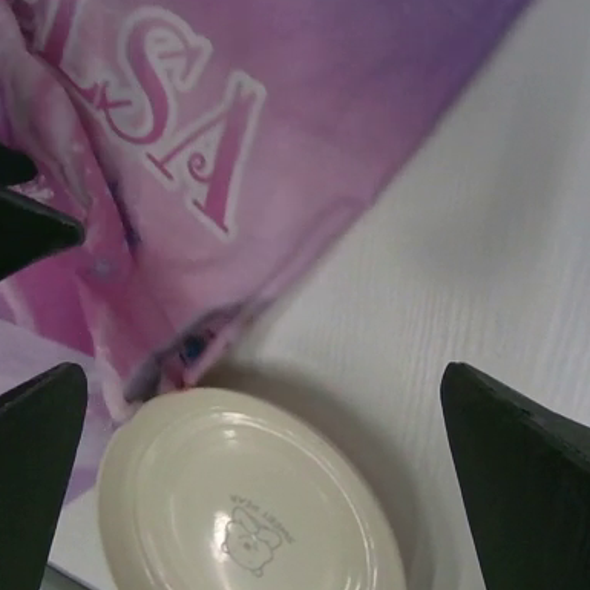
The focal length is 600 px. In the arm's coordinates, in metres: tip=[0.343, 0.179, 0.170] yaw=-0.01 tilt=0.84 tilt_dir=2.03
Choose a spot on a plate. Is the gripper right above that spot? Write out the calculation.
Plate: at (249, 540)
Going straight down, the gripper lands at: (412, 291)
Error right in the picture ≈ -0.093 m
Error up in the picture ≈ -0.157 m
Picture right, in the arm's axes = (cos(yaw), sin(yaw)) = (cos(-0.01), sin(-0.01)) = (1.000, -0.010)
Picture up, in the arm's axes = (-sin(yaw), cos(yaw)) = (0.010, 1.000)
Move = error right * picture right + error up * picture up = -0.093 * (1.000, -0.010) + (-0.157) * (0.010, 1.000) = (-0.095, -0.156) m
Target = tip + move = (0.343, 0.179) + (-0.095, -0.156) = (0.248, 0.023) m
Length of the move = sqrt((-0.095)^2 + (-0.156)^2) = 0.183 m
Lined up (within 0.02 m)? 0.183 >= 0.02, so no
